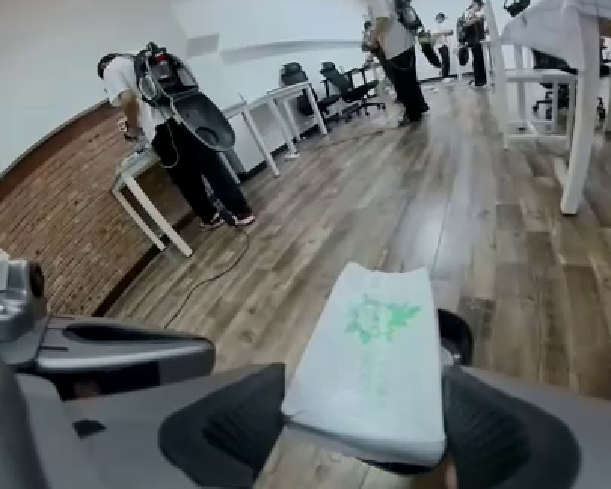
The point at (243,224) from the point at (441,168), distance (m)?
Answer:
About 1.323m.
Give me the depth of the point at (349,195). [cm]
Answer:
About 130.0cm.
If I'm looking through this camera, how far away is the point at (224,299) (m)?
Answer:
About 1.065m.
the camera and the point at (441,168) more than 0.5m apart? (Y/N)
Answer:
Y.
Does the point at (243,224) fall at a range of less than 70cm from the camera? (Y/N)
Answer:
N.
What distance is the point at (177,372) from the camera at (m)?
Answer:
About 0.117m.
